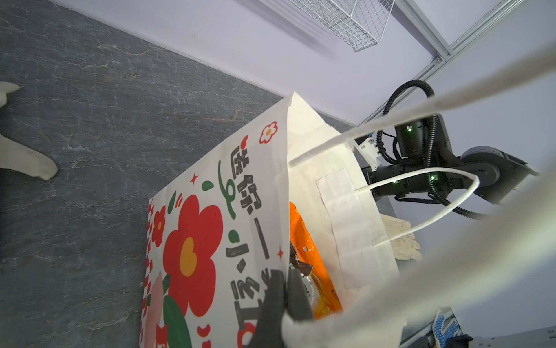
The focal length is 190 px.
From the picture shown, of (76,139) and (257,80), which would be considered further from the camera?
(257,80)

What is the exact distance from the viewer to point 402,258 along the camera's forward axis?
614mm

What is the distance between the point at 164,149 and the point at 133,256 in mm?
182

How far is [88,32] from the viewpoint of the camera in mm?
407

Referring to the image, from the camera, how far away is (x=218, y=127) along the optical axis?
0.47 m

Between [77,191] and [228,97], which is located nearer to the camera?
[77,191]

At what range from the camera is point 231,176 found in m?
0.15

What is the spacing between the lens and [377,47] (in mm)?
655

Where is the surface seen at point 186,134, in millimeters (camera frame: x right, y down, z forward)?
(-203, -73, 419)

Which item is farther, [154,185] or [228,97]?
[228,97]

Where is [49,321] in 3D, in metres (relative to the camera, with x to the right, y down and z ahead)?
(-0.257, 0.154, 0.216)

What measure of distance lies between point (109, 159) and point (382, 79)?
2.875ft

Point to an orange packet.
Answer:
[304, 240]

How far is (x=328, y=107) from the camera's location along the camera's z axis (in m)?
0.83

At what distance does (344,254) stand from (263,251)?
165mm

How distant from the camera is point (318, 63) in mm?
660

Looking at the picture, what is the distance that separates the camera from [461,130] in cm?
66.5

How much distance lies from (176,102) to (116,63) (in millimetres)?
131
